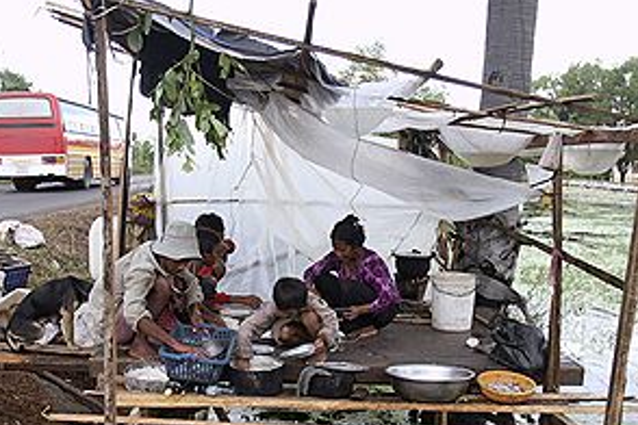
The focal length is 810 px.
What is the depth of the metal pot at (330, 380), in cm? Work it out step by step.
Endpoints: (297, 380), (357, 380)
Real span ≈ 31.5 cm
Apparent span = 357 - 297 = 60 px
Depth = focal length × real span / apparent span = 810 × 31.5 / 60 = 425.2 cm
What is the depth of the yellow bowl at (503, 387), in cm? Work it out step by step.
Endpoints: (477, 386), (538, 386)
Real span ≈ 33.3 cm
Apparent span = 538 - 477 = 61 px
Depth = focal length × real span / apparent span = 810 × 33.3 / 61 = 442.2 cm
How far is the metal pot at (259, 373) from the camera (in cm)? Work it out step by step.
Endpoints: (229, 375), (283, 375)
Real span ≈ 28.3 cm
Apparent span = 283 - 229 = 54 px
Depth = focal length × real span / apparent span = 810 × 28.3 / 54 = 424.5 cm
